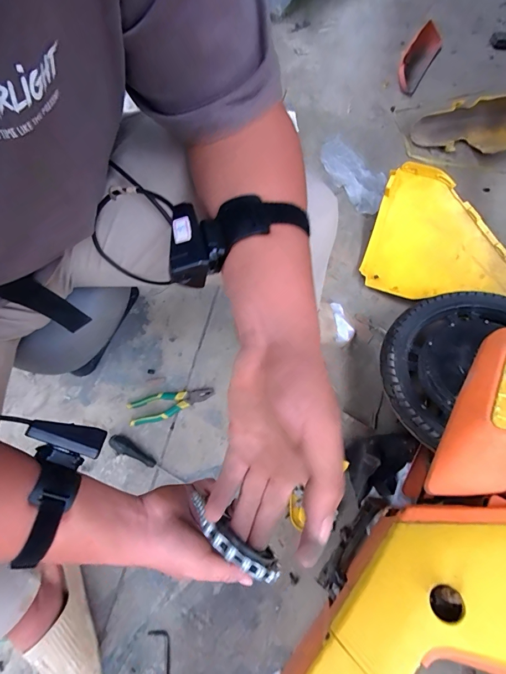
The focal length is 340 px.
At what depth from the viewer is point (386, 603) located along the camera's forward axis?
0.46m

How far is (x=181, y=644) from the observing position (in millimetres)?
631

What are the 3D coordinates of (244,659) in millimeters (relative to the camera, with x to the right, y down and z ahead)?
(-16, 603, 628)

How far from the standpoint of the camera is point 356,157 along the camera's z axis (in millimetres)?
1003

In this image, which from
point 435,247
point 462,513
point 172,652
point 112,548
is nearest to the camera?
point 112,548

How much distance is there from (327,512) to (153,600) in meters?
0.66

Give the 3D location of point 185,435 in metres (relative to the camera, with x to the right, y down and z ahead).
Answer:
(-0.153, 0.222, 0.761)

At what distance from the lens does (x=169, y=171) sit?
0.39 meters

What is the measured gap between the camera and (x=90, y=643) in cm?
56.8

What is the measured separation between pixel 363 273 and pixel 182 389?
0.56 m

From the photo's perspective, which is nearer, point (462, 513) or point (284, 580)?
point (462, 513)

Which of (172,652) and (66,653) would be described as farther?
(172,652)

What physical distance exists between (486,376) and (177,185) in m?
0.55

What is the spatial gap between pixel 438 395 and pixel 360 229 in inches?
21.25

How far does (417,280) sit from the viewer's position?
87.4cm

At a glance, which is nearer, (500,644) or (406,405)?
(500,644)

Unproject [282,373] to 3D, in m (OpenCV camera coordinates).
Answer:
(0.019, 0.024, 0.221)

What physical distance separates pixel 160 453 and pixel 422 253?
818 mm

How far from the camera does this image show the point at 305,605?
637 millimetres

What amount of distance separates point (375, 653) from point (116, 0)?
0.69 metres

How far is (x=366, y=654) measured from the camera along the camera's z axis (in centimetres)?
43.1

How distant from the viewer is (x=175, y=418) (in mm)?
773

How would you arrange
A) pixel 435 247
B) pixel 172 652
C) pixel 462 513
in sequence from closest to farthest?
pixel 462 513 → pixel 172 652 → pixel 435 247
